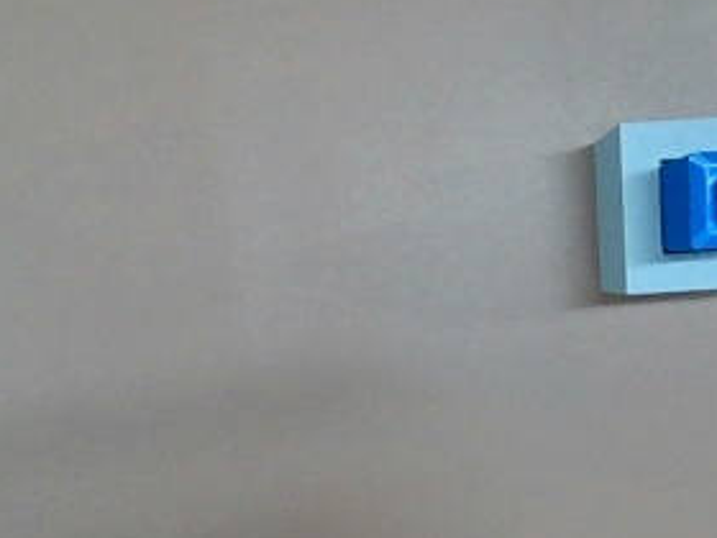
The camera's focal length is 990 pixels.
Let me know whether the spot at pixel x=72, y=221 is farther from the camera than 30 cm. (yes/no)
Yes

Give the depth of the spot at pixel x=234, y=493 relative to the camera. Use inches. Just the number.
24.2

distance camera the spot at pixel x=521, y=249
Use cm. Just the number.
60.4

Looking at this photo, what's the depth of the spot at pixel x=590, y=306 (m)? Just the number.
0.601

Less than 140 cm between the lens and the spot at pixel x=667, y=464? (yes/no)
Yes

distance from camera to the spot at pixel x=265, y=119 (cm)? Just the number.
61.5

